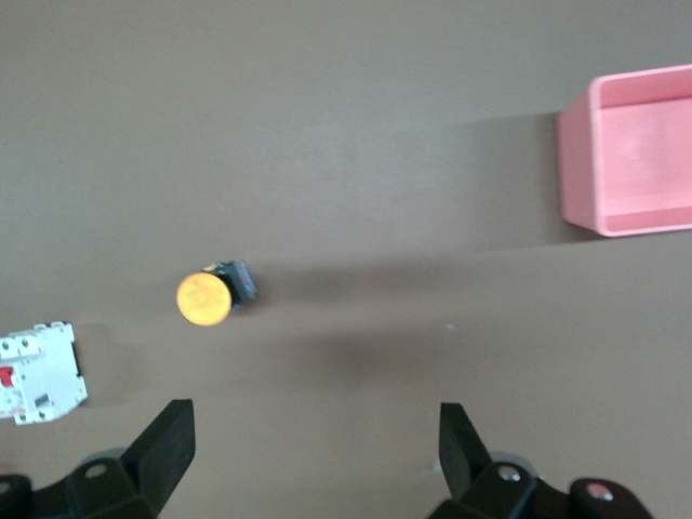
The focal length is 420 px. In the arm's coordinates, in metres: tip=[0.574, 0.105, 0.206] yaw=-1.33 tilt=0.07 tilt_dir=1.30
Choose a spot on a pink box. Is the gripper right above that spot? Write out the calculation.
Pink box: at (627, 150)
Going straight down, the gripper lands at: (348, 307)
Offset right in the picture ≈ 0.238 m
Offset up in the picture ≈ 0.136 m
Picture right, in the arm's axes = (cos(yaw), sin(yaw)) = (cos(-1.33), sin(-1.33)) = (0.238, -0.971)
Picture up, in the arm's axes = (-sin(yaw), cos(yaw)) = (0.971, 0.238)
Move = offset right * picture right + offset up * picture up = 0.238 * (0.238, -0.971) + 0.136 * (0.971, 0.238) = (0.189, -0.199) m
New position = tip + move = (0.574, 0.105) + (0.189, -0.199) = (0.763, -0.094) m
Length of the move = sqrt(0.189^2 + (-0.199)^2) = 0.274 m
Lined up (within 0.02 m)? 0.274 >= 0.02, so no
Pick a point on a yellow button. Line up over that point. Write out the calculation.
Yellow button: at (207, 297)
Going straight down, the gripper lands at: (348, 307)
Offset right in the picture ≈ -0.098 m
Offset up in the picture ≈ 0.023 m
Picture right, in the arm's axes = (cos(yaw), sin(yaw)) = (cos(-1.33), sin(-1.33)) = (0.238, -0.971)
Picture up, in the arm's axes = (-sin(yaw), cos(yaw)) = (0.971, 0.238)
Move = offset right * picture right + offset up * picture up = -0.098 * (0.238, -0.971) + 0.023 * (0.971, 0.238) = (-0.001, 0.101) m
New position = tip + move = (0.574, 0.105) + (-0.001, 0.101) = (0.573, 0.206) m
Length of the move = sqrt((-0.001)^2 + 0.101^2) = 0.101 m
Lined up to begin with (within 0.02 m)? 0.101 >= 0.02, so no
